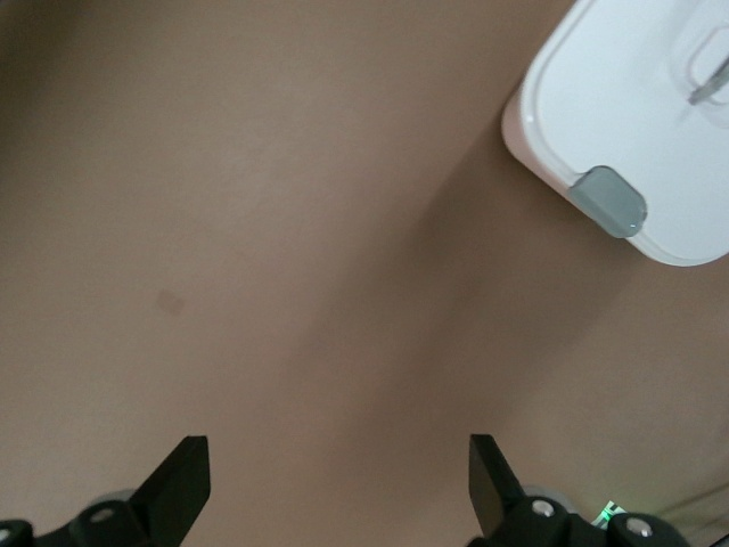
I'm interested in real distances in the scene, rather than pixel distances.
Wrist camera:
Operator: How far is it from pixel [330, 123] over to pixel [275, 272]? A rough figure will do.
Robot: 17 centimetres
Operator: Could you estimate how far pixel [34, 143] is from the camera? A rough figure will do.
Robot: 45 centimetres
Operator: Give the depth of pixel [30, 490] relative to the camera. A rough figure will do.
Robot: 54 centimetres
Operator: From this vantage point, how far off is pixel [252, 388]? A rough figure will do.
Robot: 53 centimetres
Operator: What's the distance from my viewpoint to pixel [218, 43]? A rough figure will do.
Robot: 44 centimetres
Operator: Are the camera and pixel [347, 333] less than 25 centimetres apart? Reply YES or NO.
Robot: NO
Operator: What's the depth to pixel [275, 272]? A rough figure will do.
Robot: 50 centimetres
